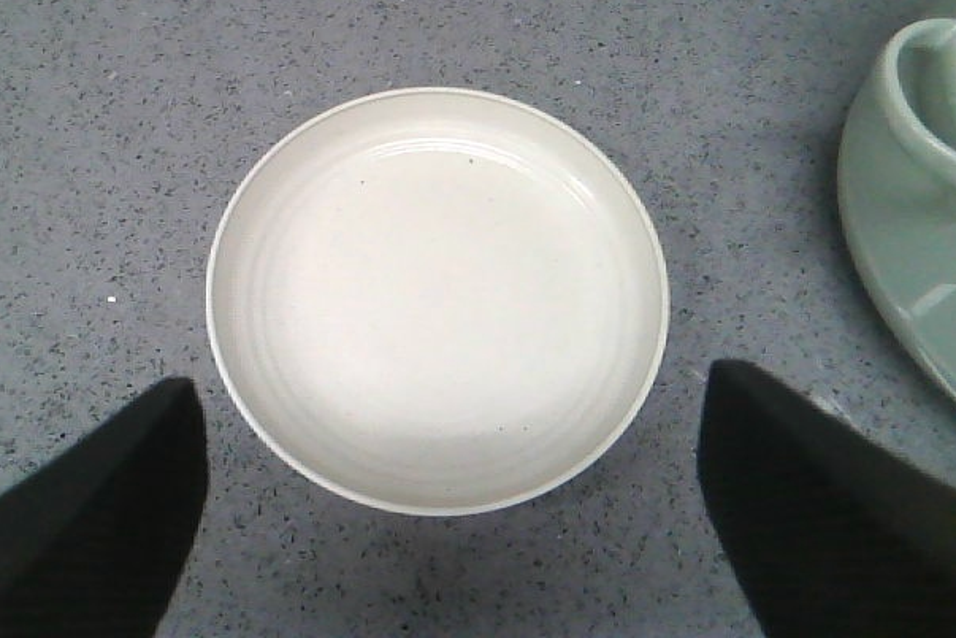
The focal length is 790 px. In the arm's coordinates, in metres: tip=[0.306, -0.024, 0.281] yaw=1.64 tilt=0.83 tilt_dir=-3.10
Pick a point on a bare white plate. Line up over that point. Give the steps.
Bare white plate: pixel (439, 303)
Where the gripper would land: (421, 535)
Offset right in the image ≈ 0.006 m
Offset up in the image ≈ 0.094 m
Image right, in the arm's axes = (cos(yaw), sin(yaw)) = (cos(1.64), sin(1.64)) = (-0.069, 0.998)
Image up, in the arm's axes = (-sin(yaw), cos(yaw)) = (-0.998, -0.069)
Move = offset right · image right + offset up · image up = 0.006 · (-0.069, 0.998) + 0.094 · (-0.998, -0.069) = (-0.094, 0.000) m
Target = tip + move = (0.306, -0.024) + (-0.094, 0.000) = (0.212, -0.024) m
Length of the move = √((-0.094)² + 0.000²) = 0.094 m
Already lined up (within 0.02 m)? 0.094 ≥ 0.02, so no
